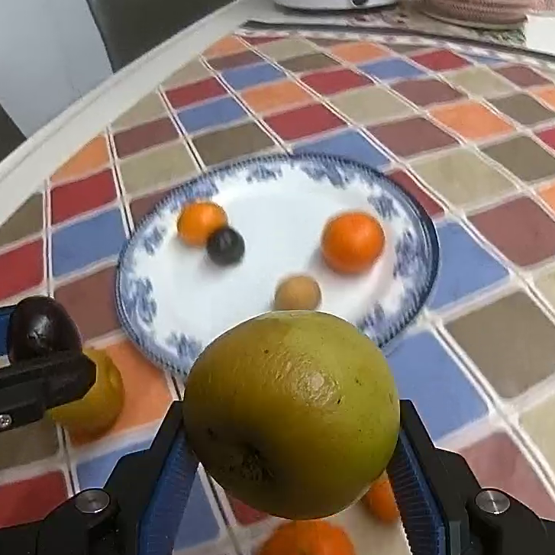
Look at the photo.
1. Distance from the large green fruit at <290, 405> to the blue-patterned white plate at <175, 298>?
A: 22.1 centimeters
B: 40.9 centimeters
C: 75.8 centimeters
A: 22.1 centimeters
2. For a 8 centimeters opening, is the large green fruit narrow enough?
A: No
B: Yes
B: Yes
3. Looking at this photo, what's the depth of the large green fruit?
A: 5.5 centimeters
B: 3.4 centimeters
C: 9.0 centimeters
C: 9.0 centimeters
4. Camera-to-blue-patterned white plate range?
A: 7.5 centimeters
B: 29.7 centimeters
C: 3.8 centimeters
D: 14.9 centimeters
B: 29.7 centimeters
